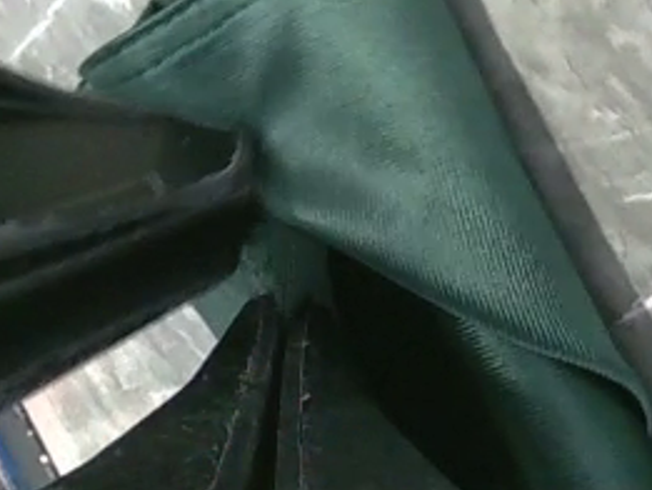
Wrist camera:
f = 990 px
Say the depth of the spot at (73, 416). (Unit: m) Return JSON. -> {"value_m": 0.366}
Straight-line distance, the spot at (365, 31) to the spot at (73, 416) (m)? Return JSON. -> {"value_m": 0.269}
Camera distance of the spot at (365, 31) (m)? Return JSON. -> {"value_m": 0.134}
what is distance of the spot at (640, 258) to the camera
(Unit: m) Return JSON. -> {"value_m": 0.127}
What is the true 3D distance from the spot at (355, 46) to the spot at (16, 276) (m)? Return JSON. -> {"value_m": 0.054}
